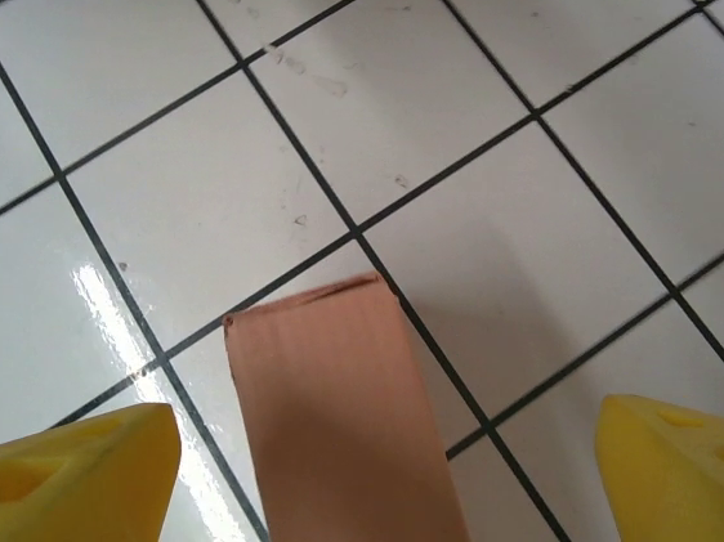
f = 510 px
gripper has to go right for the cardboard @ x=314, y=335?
No.
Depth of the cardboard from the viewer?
~11.8 centimeters.
